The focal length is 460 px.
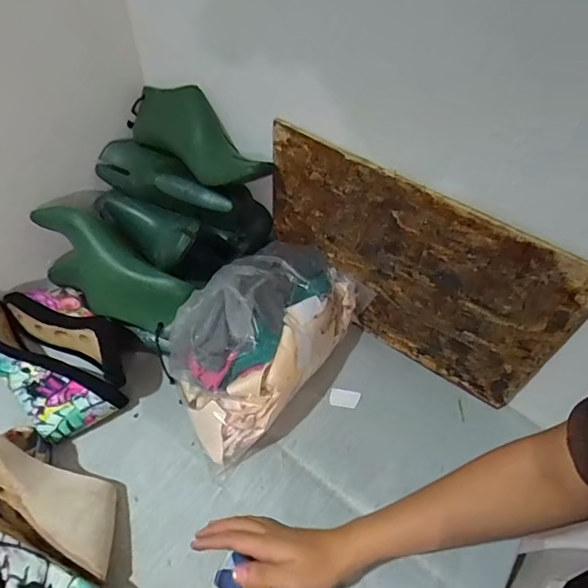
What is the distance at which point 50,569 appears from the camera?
0.405m

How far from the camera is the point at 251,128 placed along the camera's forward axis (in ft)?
1.946

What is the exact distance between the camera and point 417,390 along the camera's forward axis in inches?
23.69

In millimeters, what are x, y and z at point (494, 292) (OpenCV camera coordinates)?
(204, -2, 468)

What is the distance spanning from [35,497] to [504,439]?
51.7 centimetres

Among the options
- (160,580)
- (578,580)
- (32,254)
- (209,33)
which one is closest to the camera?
(578,580)

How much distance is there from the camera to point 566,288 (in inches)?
16.34

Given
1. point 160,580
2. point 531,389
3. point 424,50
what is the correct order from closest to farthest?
point 424,50
point 160,580
point 531,389

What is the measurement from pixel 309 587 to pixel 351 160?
1.322 feet

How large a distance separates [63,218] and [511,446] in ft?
1.778

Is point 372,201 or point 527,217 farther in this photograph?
point 372,201

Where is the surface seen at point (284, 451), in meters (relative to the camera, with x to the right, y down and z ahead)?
(-0.011, 0.188, 0.549)

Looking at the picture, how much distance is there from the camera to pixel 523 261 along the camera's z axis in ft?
1.396

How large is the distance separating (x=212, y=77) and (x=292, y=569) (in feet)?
1.777

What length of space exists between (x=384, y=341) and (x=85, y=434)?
39.6cm

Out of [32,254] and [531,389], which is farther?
[32,254]

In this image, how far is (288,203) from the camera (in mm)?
594

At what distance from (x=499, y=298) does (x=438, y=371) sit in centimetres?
16.9

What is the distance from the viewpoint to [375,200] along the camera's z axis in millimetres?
495

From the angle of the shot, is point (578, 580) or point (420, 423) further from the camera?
point (420, 423)

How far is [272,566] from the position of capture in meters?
0.399

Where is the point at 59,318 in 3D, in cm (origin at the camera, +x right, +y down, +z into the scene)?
(-30.4, 3.2, 59.7)

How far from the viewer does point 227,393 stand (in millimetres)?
503
